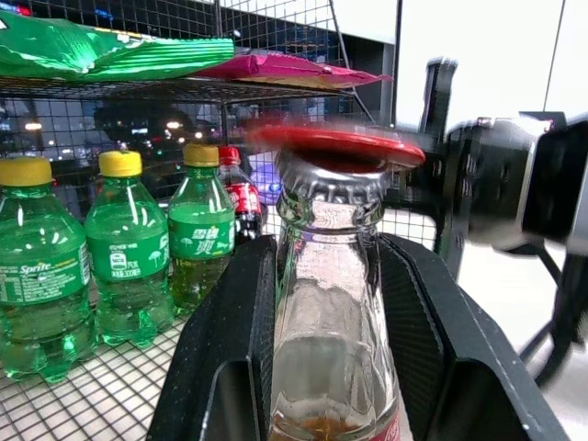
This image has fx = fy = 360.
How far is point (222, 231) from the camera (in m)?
0.339
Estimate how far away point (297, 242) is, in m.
0.097
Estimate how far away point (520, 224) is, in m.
0.157
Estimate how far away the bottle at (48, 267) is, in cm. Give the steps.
Actual size ≈ 15.9 cm
Edges: (48, 163), (48, 380)
Apparent size = 380 - 163 = 217 px
Distance from the camera = focal length × actual size / apparent size = 360 × 15.9 / 217 = 26.4 cm
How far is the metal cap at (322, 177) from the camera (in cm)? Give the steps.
Actual size ≈ 2.8 cm
Edges: (279, 172), (388, 185)
Apparent size = √((388 - 279)² + (185 - 172)²) = 110 px
Distance from the camera = focal length × actual size / apparent size = 360 × 2.8 / 110 = 9.2 cm
